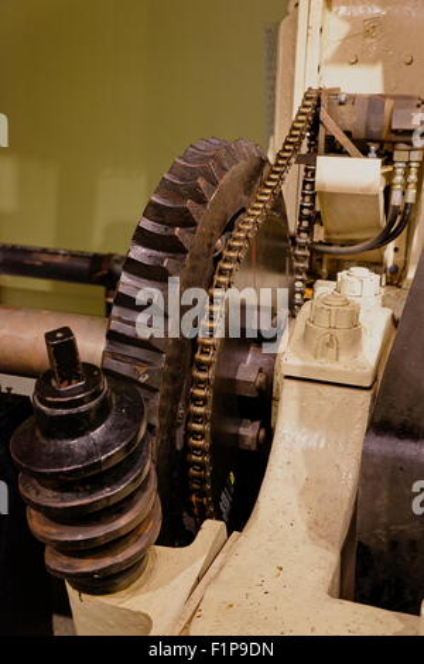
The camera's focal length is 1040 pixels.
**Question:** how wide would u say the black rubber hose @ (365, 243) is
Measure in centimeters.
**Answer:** 2.3 centimeters

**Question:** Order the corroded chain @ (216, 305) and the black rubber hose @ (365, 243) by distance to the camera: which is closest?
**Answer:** the corroded chain

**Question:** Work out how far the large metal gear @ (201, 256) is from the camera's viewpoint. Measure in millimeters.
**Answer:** 1665 millimeters

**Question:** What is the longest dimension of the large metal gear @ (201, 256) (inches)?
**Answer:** 25.5 inches

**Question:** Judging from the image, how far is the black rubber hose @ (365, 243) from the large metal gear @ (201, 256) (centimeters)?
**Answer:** 69.3 centimeters

